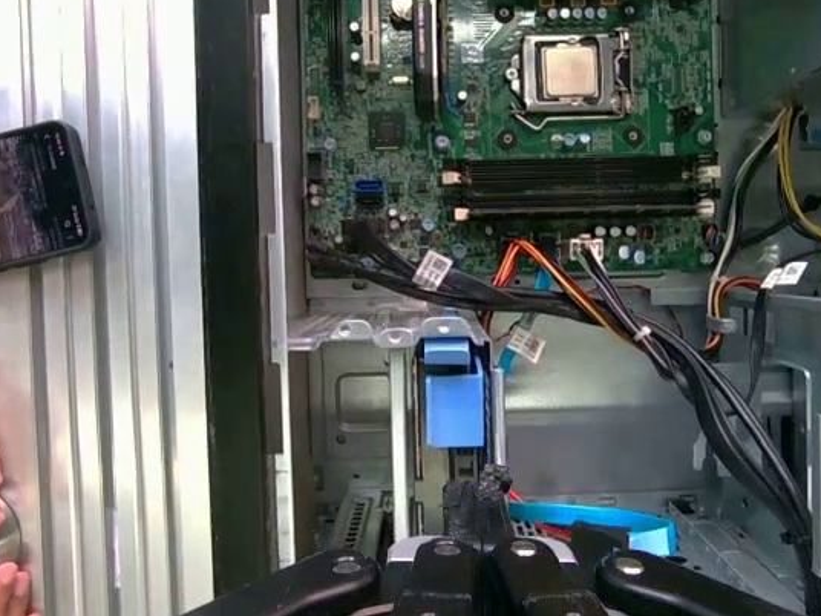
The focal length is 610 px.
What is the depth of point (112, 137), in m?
0.37
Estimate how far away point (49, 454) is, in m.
0.38
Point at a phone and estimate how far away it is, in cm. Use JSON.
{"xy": [19, 192], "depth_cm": 35.9}
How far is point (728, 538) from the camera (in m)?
0.34
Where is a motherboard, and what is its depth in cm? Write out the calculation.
Location: (509, 81)
Opposite edges: (303, 85), (714, 82)
Size in the image = sqrt((714 - 303)**2 + (85 - 82)**2) = 411 px
Physical size ~ 24.5 cm
Distance from the camera = focal length * physical size / size in the image = 610 * 24.5 / 411 = 36.4 cm
